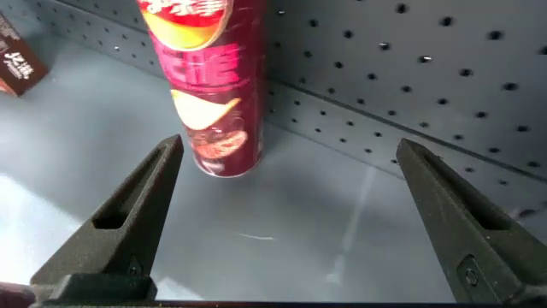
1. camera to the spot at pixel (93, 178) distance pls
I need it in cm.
I'd estimate 26.3 cm.
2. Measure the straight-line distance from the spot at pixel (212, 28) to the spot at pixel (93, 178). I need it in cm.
I get 20.9 cm.
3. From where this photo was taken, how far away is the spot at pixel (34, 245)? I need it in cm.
22.7 cm or so.
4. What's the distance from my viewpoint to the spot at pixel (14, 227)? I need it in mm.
Somewhere near 237 mm.
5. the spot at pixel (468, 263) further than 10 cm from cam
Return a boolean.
False
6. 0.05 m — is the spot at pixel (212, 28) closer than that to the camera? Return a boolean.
False
